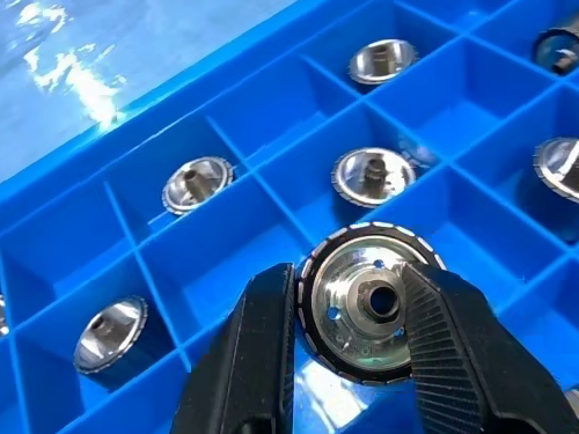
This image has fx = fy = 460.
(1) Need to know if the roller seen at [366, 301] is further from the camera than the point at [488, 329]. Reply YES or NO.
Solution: YES
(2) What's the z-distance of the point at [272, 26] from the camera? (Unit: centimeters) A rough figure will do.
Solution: 19
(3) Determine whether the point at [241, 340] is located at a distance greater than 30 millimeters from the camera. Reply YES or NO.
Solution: YES
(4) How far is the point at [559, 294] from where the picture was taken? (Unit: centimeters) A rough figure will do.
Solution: 14
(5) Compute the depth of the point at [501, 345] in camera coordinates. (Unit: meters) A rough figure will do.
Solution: 0.07
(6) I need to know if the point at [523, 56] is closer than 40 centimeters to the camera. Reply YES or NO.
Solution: YES
